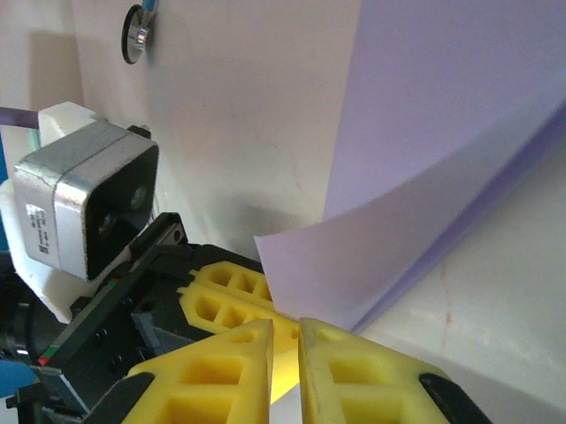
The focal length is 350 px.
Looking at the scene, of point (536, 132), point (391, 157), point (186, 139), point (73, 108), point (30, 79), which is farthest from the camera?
point (30, 79)

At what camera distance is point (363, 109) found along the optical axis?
12.5cm

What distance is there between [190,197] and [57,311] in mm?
143

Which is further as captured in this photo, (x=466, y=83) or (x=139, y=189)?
(x=139, y=189)

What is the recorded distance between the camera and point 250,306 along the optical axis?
0.472 feet

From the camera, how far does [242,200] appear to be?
204mm

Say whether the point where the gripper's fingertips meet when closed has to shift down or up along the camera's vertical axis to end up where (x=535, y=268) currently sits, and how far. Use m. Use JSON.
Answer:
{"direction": "up", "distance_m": 0.019}

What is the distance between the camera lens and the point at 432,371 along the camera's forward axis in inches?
2.55

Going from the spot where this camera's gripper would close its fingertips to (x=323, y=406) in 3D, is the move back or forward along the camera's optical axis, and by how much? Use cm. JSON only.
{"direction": "back", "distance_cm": 3.9}

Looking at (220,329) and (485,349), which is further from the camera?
(220,329)

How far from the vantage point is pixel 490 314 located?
0.098 m

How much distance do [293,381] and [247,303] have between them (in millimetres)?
36

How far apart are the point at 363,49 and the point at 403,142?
0.122 feet

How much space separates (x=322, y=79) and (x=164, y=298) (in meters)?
0.109

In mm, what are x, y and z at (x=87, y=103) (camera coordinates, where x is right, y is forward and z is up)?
(-344, 611, 192)

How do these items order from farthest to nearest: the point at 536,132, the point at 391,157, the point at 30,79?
the point at 30,79
the point at 391,157
the point at 536,132

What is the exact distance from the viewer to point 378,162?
0.402ft

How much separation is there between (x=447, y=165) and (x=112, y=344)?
13.4 centimetres

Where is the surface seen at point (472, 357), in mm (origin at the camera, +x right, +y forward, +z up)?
(58, 104, -44)

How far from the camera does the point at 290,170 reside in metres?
0.164

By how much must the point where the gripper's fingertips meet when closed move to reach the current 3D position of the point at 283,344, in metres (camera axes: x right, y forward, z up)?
(-0.001, 0.040, -0.018)

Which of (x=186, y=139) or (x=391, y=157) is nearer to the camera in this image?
(x=391, y=157)

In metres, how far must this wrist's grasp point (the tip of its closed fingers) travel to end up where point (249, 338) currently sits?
0.017

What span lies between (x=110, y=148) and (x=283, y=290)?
90 mm

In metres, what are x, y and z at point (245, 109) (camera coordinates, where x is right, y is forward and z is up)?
(-0.020, 0.190, 0.056)

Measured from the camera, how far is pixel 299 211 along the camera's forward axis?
163 mm

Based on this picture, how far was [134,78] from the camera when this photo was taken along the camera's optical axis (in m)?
0.350
